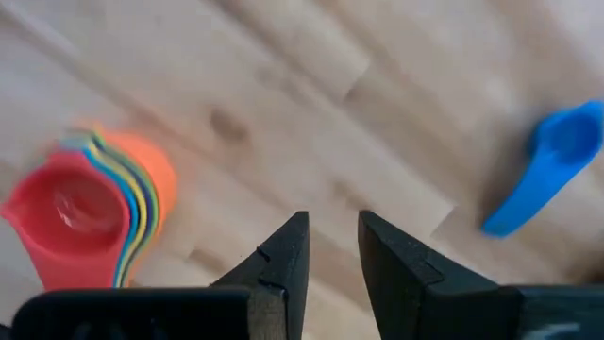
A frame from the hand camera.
Input: what is distance of the single blue cup at (550, 165) to the camera
Output: Approx. 0.26 metres
Input: Range to pixel (107, 82)?
Output: Approx. 0.22 metres
Input: What distance is pixel (60, 188) from the camera at?
Output: Approx. 0.18 metres
Input: I'd like the distance from the camera to pixel (82, 127).
Output: Approx. 0.22 metres
Input: 0.14 metres: is pixel (247, 194) farther than that from the camera?
Output: Yes
